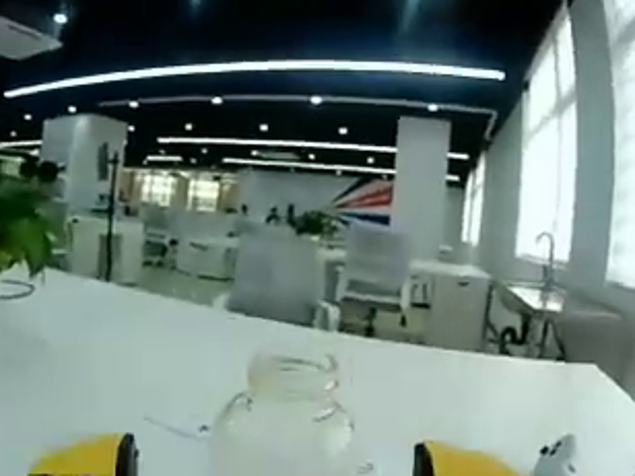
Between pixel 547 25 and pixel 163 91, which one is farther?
pixel 163 91

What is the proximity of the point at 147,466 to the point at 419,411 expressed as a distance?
404 mm

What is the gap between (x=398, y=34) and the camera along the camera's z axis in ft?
11.557

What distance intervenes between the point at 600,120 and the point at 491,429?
197.5 cm

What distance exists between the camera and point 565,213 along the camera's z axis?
244.5 centimetres

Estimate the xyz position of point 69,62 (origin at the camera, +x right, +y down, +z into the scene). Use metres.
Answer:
(-2.815, -2.021, 4.137)

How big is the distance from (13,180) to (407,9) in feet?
10.891

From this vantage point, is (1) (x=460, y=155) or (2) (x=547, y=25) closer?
(2) (x=547, y=25)

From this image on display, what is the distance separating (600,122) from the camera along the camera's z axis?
1.846 m

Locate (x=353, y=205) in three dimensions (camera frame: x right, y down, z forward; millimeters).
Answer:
(417, -377, 5017)

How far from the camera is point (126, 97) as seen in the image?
4.955 metres

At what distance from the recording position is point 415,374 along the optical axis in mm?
794

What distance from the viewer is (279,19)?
3.434 metres

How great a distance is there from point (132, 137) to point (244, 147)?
4.925 feet

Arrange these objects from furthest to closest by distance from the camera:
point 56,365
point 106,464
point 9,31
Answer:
1. point 9,31
2. point 56,365
3. point 106,464

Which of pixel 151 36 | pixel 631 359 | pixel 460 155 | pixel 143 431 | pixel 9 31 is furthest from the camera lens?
pixel 460 155

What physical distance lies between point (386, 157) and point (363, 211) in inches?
27.35

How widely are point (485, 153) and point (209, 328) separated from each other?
5053 mm

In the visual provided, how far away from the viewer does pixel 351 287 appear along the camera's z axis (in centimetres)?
293.0

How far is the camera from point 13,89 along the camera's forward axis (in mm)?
4459

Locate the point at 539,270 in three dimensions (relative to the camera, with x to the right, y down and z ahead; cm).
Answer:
(163.0, 24.3, 292.2)

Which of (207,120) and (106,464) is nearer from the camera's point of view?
(106,464)

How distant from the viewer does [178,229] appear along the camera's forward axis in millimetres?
4500
